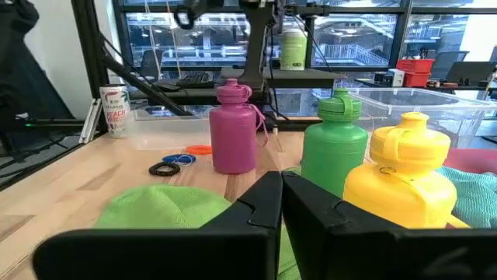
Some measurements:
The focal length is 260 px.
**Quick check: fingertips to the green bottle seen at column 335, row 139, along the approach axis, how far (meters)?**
0.173 m.

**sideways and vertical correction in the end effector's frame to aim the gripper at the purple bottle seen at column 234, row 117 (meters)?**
Left: 0.035 m, down: 0.053 m.

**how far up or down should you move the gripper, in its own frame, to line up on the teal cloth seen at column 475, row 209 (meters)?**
Down: 0.092 m.

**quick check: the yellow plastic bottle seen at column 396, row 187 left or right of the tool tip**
Right.

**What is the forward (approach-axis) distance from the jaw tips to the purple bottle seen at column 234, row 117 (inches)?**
11.9 in.

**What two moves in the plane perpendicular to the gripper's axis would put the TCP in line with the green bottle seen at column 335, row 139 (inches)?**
Right: 3.4 in, down: 1.7 in.

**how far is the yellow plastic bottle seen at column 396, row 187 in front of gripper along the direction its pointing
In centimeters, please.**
5.5 cm.

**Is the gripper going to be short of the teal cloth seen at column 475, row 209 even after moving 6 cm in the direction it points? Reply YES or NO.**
YES.

